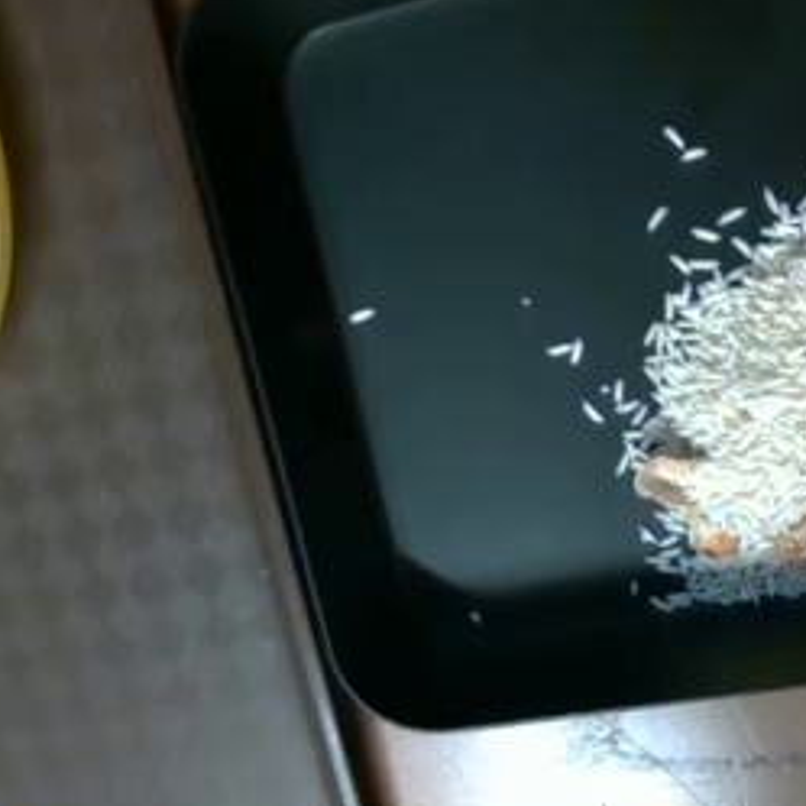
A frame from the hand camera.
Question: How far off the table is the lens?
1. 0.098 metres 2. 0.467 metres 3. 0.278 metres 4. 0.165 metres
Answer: 3

